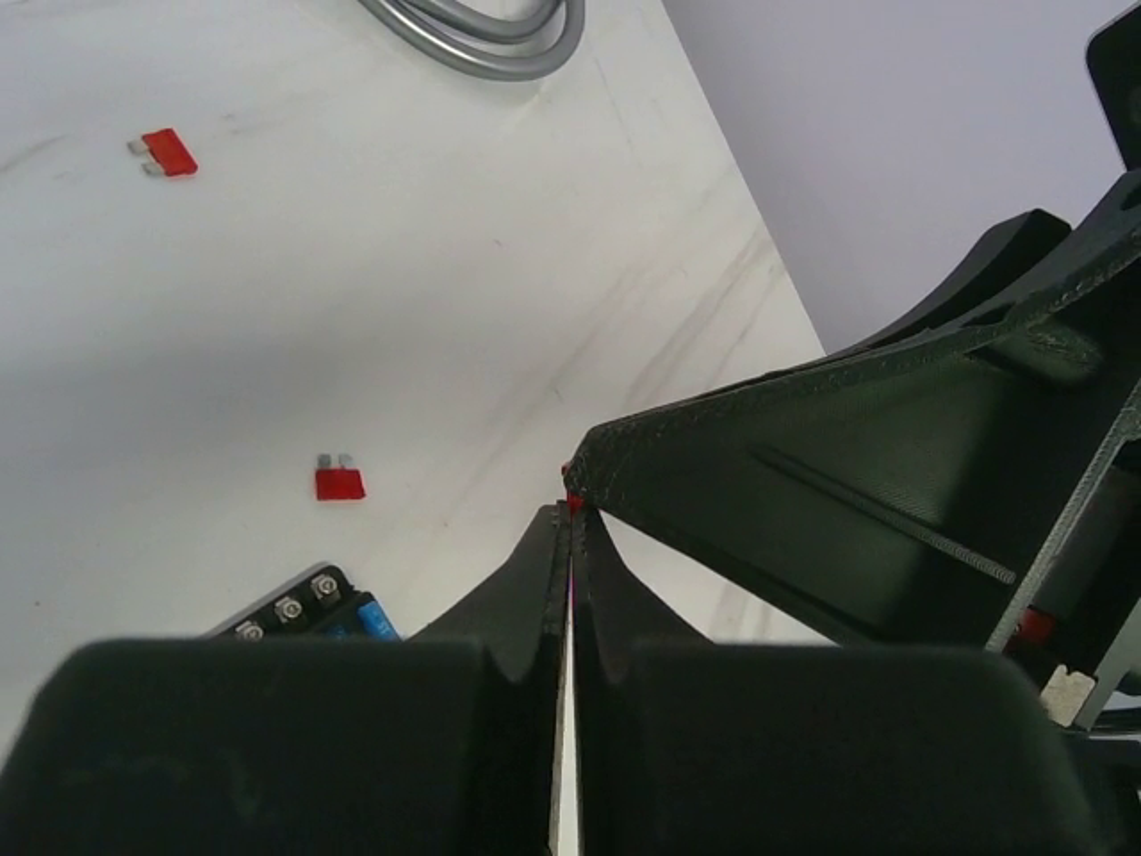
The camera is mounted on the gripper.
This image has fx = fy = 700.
farther target (the small blue fuse at [369, 614], the red fuse at [339, 482])	red fuse
the red fuse at [339, 482] grasp width (m)	0.017
the red fuse at [339, 482] to the small blue fuse at [369, 614] dist (m)	0.060
